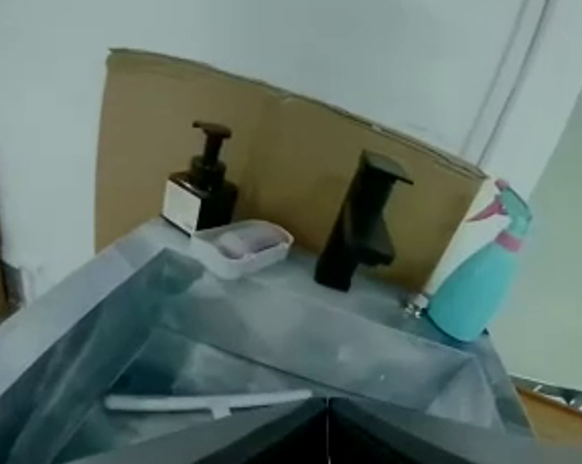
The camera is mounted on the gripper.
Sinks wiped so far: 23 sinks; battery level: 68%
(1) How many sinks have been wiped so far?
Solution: So far, 23 sinks have been wiped.
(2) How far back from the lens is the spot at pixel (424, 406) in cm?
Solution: Close to 37.0 cm.
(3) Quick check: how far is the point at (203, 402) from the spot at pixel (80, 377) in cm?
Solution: Close to 13.5 cm.
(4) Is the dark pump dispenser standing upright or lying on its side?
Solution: Standing upright
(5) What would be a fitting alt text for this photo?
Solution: A grey sink with a black faucet, a soap dispenser, a soap dish and a spray bottle along its rim, with cardboard behind.
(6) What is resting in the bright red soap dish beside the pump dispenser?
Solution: The dish is white, not red; it holds a pale pinkish bar
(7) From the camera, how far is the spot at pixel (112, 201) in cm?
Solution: The spot at pixel (112, 201) sits about 51.4 cm away.
